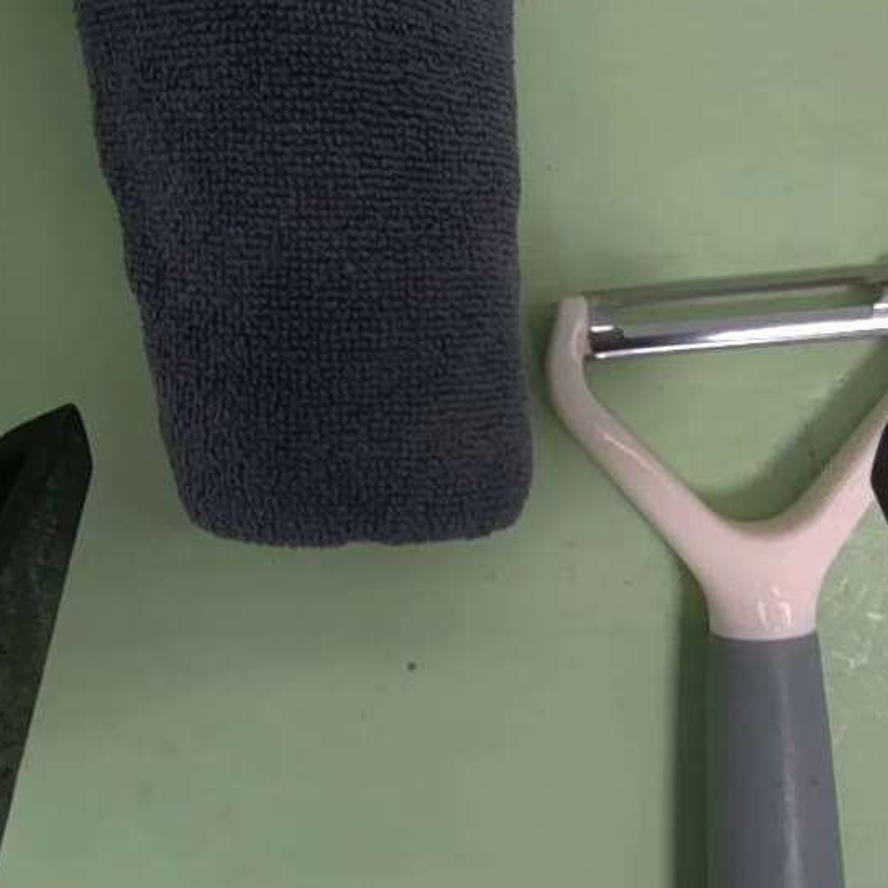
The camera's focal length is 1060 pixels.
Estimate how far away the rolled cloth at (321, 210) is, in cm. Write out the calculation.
True span ≈ 5.7 cm
Endpoints: (118, 217), (518, 205)
Apparent span = √((518 − 118)² + (217 − 205)²) = 400 px
Distance from the camera = focal length × true span / apparent span = 1060 × 5.7 / 400 = 15.1 cm
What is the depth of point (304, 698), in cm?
19.6
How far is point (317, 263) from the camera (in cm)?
13.9
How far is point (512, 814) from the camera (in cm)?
19.7
